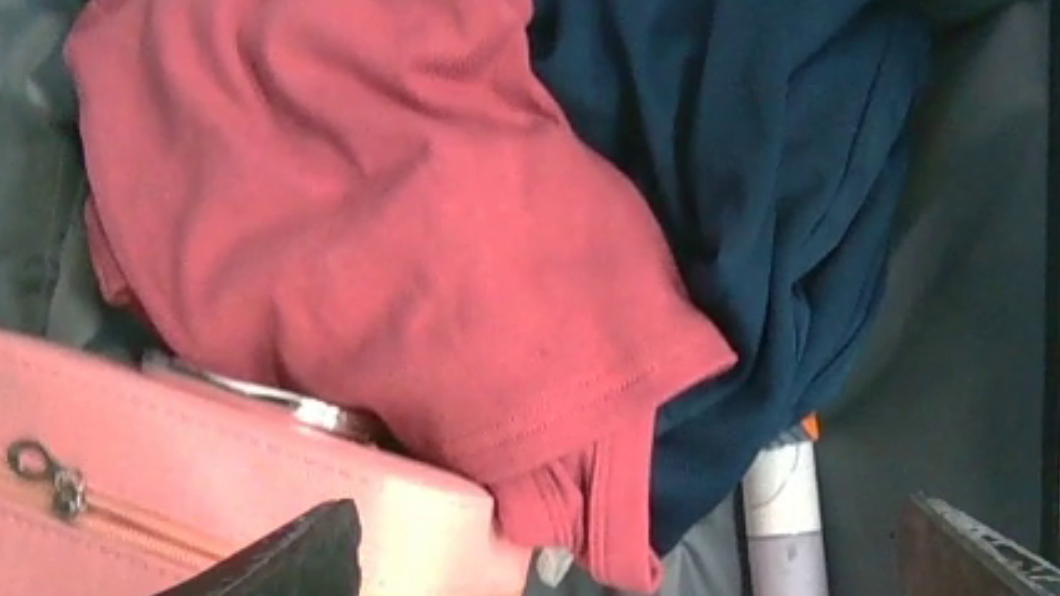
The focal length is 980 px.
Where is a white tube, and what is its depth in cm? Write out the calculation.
Position in the image: (784, 552)
Endpoints: (748, 574), (827, 566)
Apparent span = sqrt((827 - 748)**2 + (574 - 566)**2) = 79 px
Real span ~ 3.2 cm
Depth = focal length * real span / apparent span = 980 * 3.2 / 79 = 39.7 cm
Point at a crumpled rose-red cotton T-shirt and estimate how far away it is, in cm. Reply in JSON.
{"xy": [380, 178], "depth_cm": 29.7}
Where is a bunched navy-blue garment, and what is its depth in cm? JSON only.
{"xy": [754, 128], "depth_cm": 30.1}
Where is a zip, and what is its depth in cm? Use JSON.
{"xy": [68, 495], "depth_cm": 28.1}
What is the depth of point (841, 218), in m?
0.314
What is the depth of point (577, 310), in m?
0.294
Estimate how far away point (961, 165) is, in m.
0.362
